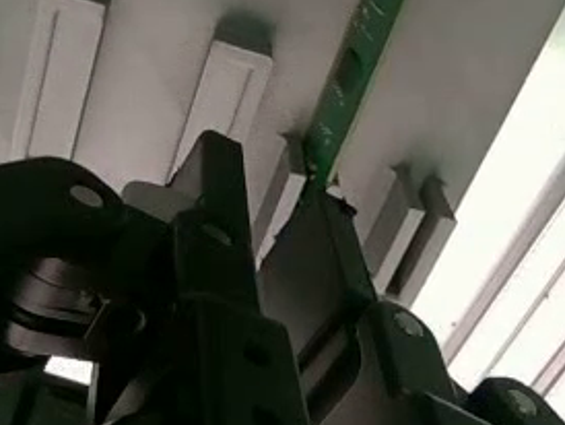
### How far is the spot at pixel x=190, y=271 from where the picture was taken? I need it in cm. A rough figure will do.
Its depth is about 10 centimeters.

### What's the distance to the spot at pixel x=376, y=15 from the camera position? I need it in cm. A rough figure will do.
The depth is 22 centimeters.

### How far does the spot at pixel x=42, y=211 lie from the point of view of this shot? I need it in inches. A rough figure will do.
Its depth is about 4 inches.

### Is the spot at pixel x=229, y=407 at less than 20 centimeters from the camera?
yes

